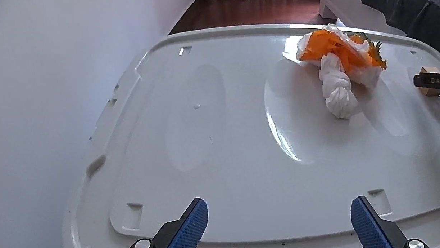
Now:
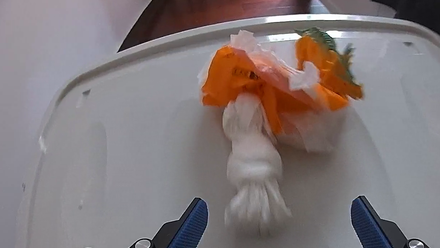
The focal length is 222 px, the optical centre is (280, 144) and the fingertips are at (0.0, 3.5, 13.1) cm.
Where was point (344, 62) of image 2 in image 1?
[377, 49]
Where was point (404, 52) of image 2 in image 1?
[410, 57]
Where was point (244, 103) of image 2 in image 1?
[332, 57]
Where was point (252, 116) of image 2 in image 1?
[337, 63]
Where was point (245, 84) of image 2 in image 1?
[333, 48]
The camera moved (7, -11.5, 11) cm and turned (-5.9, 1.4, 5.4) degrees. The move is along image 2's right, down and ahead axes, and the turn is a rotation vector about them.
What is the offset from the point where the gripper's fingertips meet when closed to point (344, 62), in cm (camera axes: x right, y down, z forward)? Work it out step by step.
Match in image 1: (377, 49)
Lens distortion: too large to triangulate
Depth by eye ≈ 16.1 cm
Right of the camera ≈ 5.1 cm
Down from the camera ≈ -6.4 cm
From the fingertips = (right, down, depth) - fingertips = (5.1, -6.4, 16.1) - (0.0, 3.5, 13.1) = (5.1, -9.9, 3.0) cm
Between the fingers? no
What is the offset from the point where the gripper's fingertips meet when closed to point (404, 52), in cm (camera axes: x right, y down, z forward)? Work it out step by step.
Match in image 1: (410, 57)
Lens distortion: too large to triangulate
Depth by eye ≈ 24.2 cm
Right of the camera ≈ 16.5 cm
Down from the camera ≈ -12.2 cm
From the fingertips = (right, down, depth) - fingertips = (16.5, -12.2, 24.2) - (0.0, 3.5, 13.1) = (16.5, -15.7, 11.1) cm
Between the fingers? no
